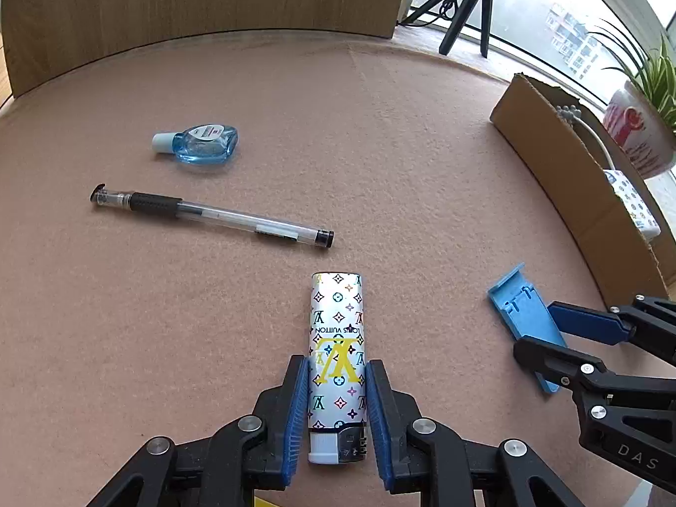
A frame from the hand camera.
1. Would the cardboard box at [564, 163] sit on the right once the photo is rotated through 180 degrees?
no
2. If this photo were flipped top-to-bottom, on which side would the cardboard box at [564, 163] appear, right or left?
right
